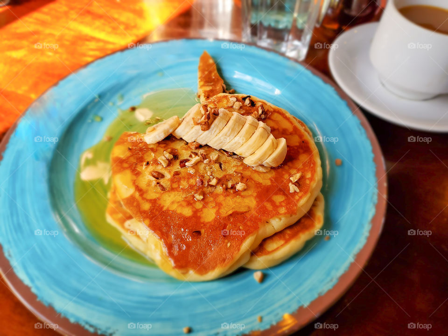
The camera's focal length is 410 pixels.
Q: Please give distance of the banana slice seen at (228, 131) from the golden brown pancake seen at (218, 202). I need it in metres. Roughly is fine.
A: That's roughly 0.05 metres.
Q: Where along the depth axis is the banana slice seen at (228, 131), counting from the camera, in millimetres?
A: Its depth is about 281 millimetres.
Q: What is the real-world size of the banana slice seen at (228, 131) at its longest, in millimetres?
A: It's 30 millimetres long.
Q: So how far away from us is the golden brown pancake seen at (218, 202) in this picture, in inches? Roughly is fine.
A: Somewhere near 11 inches.
